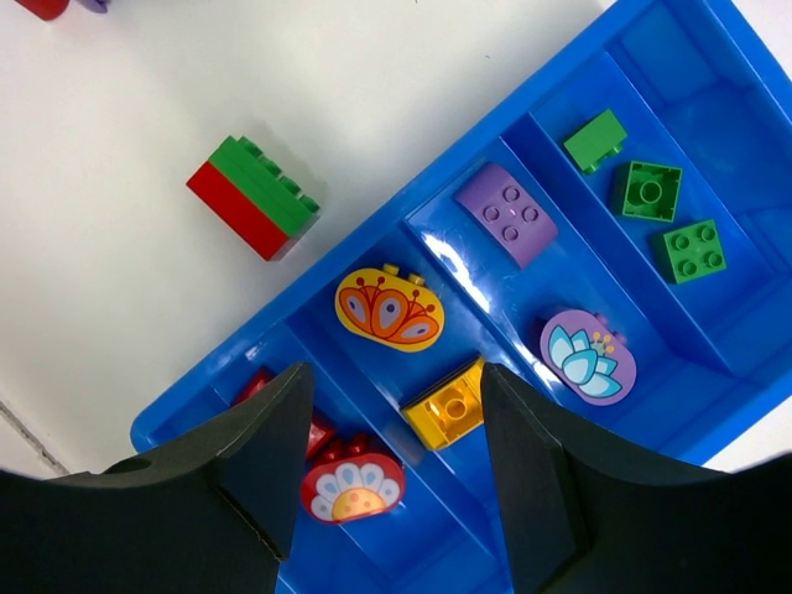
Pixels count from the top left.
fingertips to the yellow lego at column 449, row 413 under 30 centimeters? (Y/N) Y
